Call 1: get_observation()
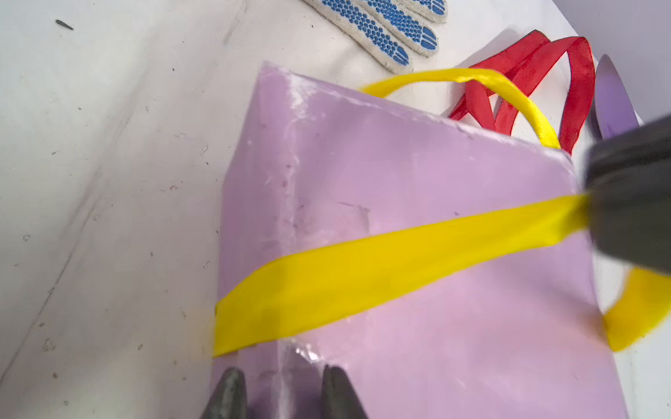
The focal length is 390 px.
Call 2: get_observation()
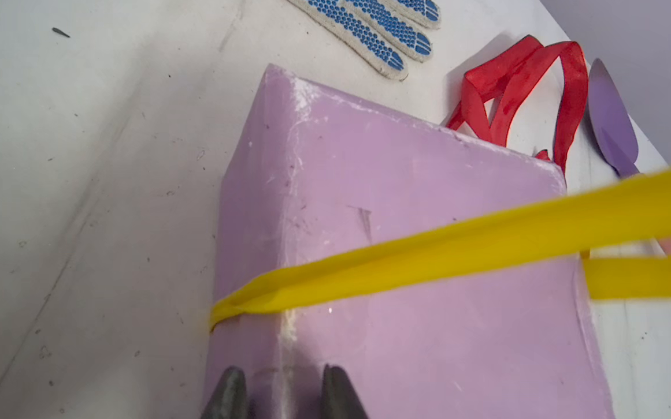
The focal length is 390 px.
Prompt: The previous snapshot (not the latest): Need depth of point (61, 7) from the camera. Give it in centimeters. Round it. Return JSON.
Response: {"result_cm": 16}

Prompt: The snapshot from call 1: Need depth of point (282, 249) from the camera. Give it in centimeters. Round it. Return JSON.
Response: {"result_cm": 10}

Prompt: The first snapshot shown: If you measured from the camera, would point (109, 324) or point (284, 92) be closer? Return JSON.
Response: {"result": "point (284, 92)"}

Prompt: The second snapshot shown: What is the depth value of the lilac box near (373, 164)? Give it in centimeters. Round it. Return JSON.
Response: {"result_cm": 13}

